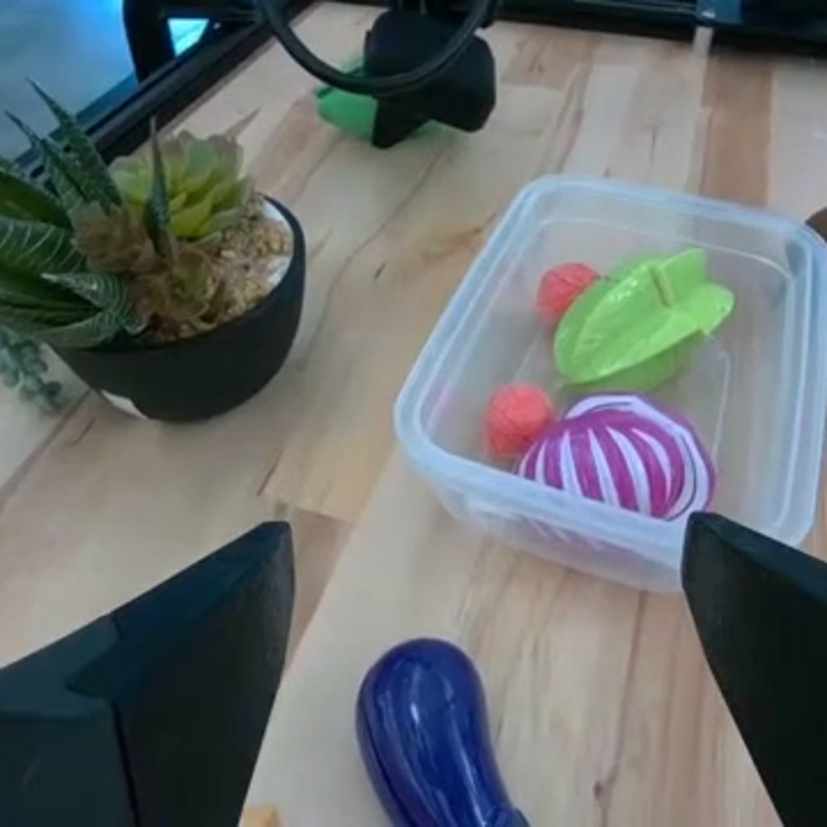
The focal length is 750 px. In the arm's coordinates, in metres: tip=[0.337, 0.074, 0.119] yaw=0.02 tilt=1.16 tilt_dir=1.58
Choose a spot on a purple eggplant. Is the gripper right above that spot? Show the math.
Purple eggplant: pixel (433, 736)
Going straight down, the gripper lands at: (455, 800)
Offset right in the picture ≈ -0.006 m
Offset up in the picture ≈ 0.014 m
Picture right, in the arm's axes = (cos(yaw), sin(yaw)) = (cos(0.02), sin(0.02)) = (1.000, 0.020)
Picture up, in the arm's axes = (-sin(yaw), cos(yaw)) = (-0.020, 1.000)
Move = offset right × picture right + offset up × picture up = -0.006 × (1.000, 0.020) + 0.014 × (-0.020, 1.000) = (-0.006, 0.014) m
Goal = tip + move = (0.337, 0.074) + (-0.006, 0.014) = (0.331, 0.088) m
Distance to move = √((-0.006)² + 0.014²) = 0.015 m
Lined up (within 0.02 m)? 0.015 < 0.02, so yes
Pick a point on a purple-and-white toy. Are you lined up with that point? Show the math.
Purple-and-white toy: pixel (616, 455)
Going straight down, the gripper lands at: (455, 800)
Offset right in the picture ≈ 0.051 m
Offset up in the picture ≈ 0.090 m
Picture right, in the arm's axes = (cos(yaw), sin(yaw)) = (cos(0.02), sin(0.02)) = (1.000, 0.020)
Picture up, in the arm's axes = (-sin(yaw), cos(yaw)) = (-0.020, 1.000)
Move = offset right × picture right + offset up × picture up = 0.051 × (1.000, 0.020) + 0.090 × (-0.020, 1.000) = (0.049, 0.091) m
Goal = tip + move = (0.337, 0.074) + (0.049, 0.091) = (0.386, 0.165) m
Distance to move = √(0.049² + 0.091²) = 0.103 m
Lined up (within 0.02 m)? 0.103 ≥ 0.02, so no
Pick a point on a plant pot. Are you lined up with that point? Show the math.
Plant pot: pixel (191, 345)
Going straight down, the gripper lands at: (455, 800)
Offset right in the picture ≈ -0.083 m
Offset up in the picture ≈ 0.130 m
Picture right, in the arm's axes = (cos(yaw), sin(yaw)) = (cos(0.02), sin(0.02)) = (1.000, 0.020)
Picture up, in the arm's axes = (-sin(yaw), cos(yaw)) = (-0.020, 1.000)
Move = offset right × picture right + offset up × picture up = -0.083 × (1.000, 0.020) + 0.130 × (-0.020, 1.000) = (-0.086, 0.128) m
Goal = tip + move = (0.337, 0.074) + (-0.086, 0.128) = (0.251, 0.202) m
Distance to move = √((-0.086)² + 0.128²) = 0.154 m
Lined up (within 0.02 m)? 0.154 ≥ 0.02, so no
